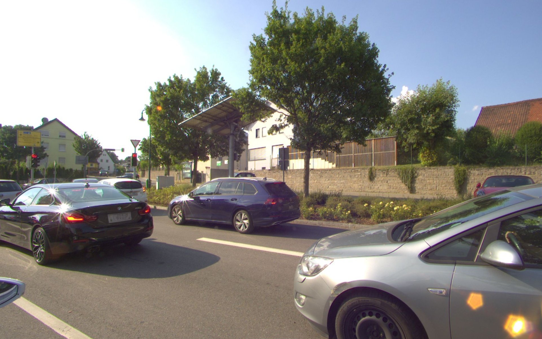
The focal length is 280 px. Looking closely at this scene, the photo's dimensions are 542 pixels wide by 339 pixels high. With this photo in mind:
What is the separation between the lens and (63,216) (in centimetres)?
467

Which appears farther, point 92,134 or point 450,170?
point 92,134

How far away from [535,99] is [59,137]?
81588 millimetres

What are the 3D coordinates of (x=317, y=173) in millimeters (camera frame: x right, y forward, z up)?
(4623, 27772, -379)

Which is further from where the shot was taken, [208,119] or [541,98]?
[541,98]

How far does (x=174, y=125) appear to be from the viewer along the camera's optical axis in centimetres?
1705

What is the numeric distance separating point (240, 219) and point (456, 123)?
2175 centimetres

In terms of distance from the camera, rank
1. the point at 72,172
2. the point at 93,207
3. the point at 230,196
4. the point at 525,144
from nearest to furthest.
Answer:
the point at 93,207 → the point at 230,196 → the point at 525,144 → the point at 72,172

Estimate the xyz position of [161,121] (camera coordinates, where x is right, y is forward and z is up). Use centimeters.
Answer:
(-680, 1735, 289)

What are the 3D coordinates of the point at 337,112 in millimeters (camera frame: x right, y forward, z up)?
(2497, 10393, 2036)

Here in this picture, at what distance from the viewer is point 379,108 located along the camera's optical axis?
9.29 meters

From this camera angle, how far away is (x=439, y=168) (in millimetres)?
19623

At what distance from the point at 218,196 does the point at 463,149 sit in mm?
19402

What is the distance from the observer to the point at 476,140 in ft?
62.3

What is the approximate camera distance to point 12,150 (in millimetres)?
42158

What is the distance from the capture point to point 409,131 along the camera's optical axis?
21412mm

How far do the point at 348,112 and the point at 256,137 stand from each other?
112 ft

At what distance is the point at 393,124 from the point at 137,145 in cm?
2196

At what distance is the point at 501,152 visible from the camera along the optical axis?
18097mm

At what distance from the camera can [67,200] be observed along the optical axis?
500 cm

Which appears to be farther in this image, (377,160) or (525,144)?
(377,160)

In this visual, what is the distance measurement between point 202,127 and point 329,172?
14863 mm

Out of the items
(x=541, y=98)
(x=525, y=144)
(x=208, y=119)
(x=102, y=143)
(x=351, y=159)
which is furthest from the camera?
(x=102, y=143)
